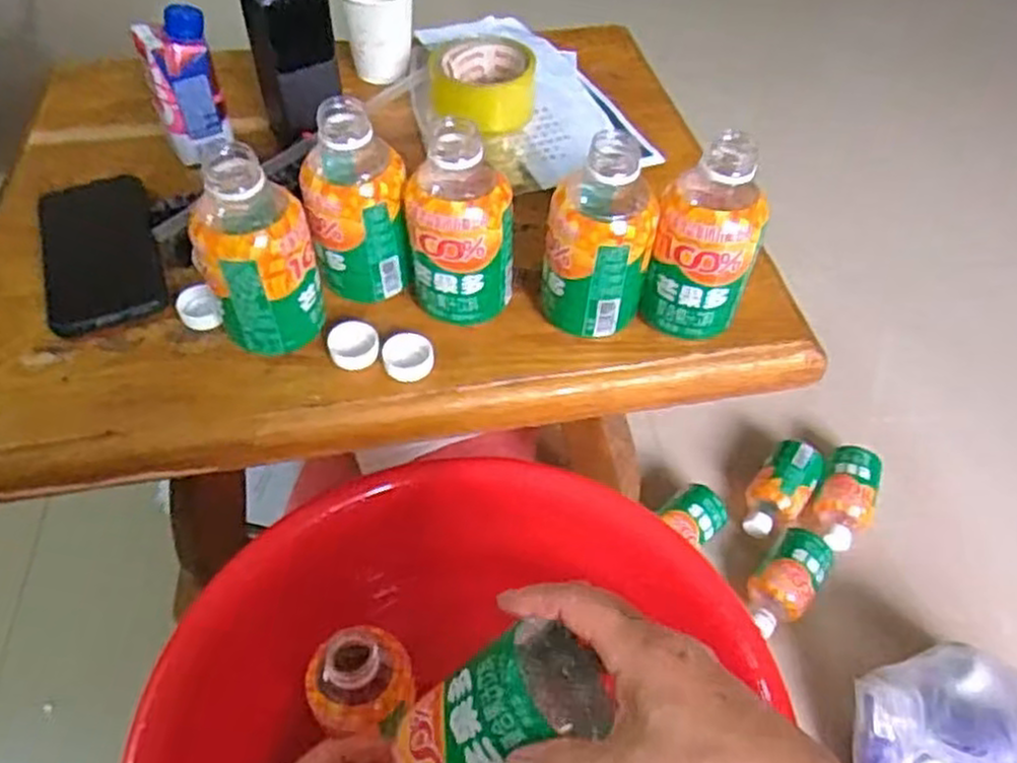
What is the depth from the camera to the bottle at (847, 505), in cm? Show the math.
Edge pixels: (869, 449), (832, 550)
Real span parallel to the image plane: about 13.6 cm
Span in the image = sqrt((869 - 832)^2 + (550 - 449)^2) = 108 px
Focal length: about 770 px
Distance = focal length * real span / span in the image = 770 * 13.6 / 108 = 97.0 cm
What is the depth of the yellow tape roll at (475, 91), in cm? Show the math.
Edge pixels: (429, 84), (535, 84)
Real span parallel to the image plane: about 9.5 cm
Span in the image = 535 - 429 = 106 px
Distance = focal length * real span / span in the image = 770 * 9.5 / 106 = 69.0 cm
